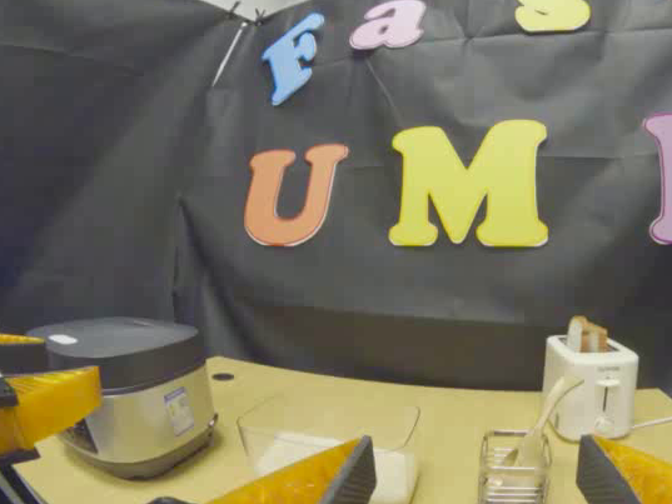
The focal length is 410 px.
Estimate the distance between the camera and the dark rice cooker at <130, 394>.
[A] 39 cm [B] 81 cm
A
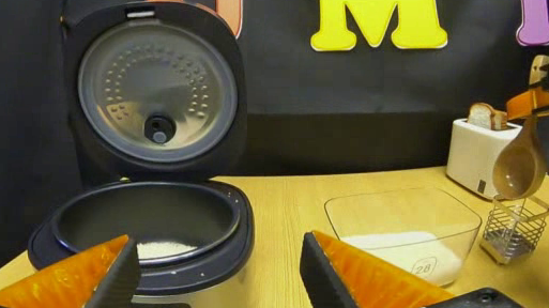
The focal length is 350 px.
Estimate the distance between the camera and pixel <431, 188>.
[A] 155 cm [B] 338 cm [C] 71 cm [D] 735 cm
C
